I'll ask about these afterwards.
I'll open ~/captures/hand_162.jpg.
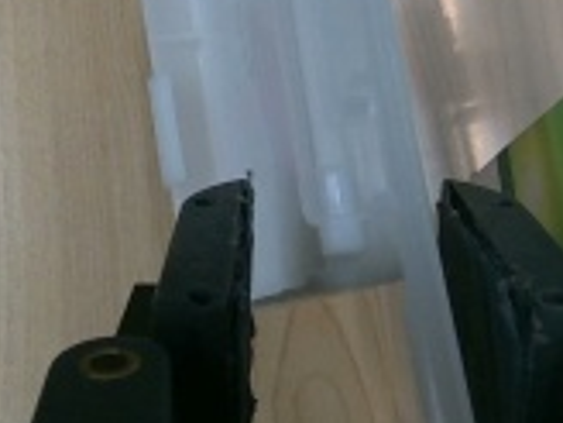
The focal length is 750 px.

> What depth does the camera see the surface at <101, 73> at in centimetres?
Approximately 18.8 cm
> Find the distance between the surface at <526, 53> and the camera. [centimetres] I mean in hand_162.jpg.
Approximately 18.4 cm
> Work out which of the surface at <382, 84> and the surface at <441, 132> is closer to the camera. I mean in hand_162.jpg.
The surface at <382, 84>
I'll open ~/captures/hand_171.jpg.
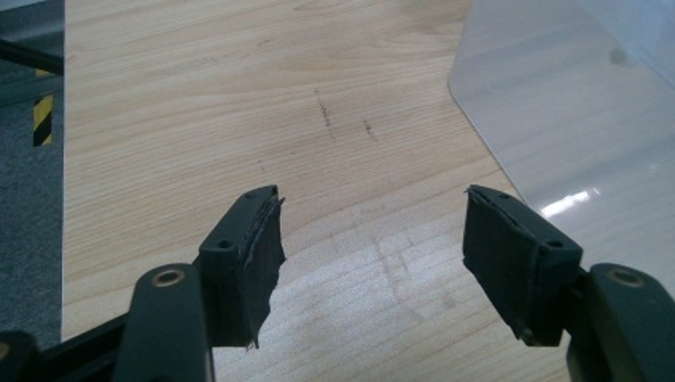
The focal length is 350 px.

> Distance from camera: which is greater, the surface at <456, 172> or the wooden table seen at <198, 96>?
The wooden table seen at <198, 96>
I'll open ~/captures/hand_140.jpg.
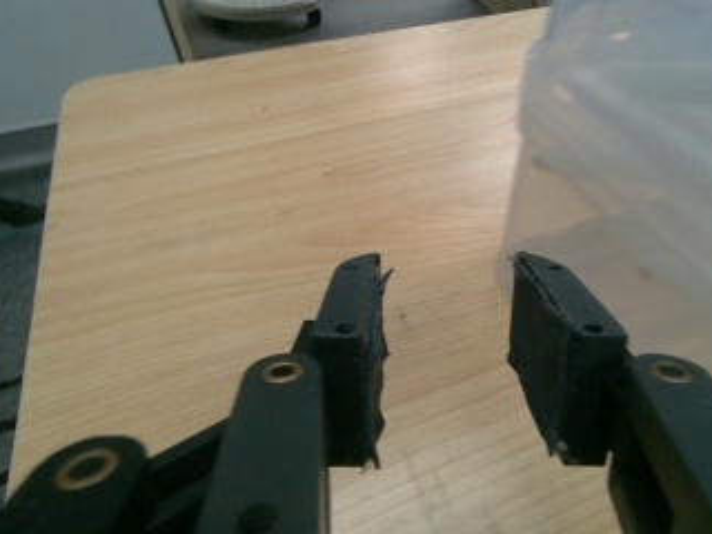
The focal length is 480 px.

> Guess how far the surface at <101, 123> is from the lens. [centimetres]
Approximately 35.9 cm
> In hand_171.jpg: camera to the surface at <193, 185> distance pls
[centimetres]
Approximately 18.7 cm
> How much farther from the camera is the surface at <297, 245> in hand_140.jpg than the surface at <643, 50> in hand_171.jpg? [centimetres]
17.4 cm
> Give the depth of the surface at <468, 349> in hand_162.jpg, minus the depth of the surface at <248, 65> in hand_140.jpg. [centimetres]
-32.0 cm
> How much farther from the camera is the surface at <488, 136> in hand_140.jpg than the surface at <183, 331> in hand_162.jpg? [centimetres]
25.7 cm
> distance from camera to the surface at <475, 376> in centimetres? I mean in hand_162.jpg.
Approximately 8.7 cm
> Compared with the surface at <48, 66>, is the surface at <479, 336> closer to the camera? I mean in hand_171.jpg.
Yep
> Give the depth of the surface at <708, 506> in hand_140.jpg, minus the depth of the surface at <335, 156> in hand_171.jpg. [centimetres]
-14.7 cm
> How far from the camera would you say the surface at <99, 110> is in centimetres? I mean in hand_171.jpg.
Approximately 21.2 cm
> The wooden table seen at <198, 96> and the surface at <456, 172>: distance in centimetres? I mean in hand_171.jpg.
Approximately 16.2 cm
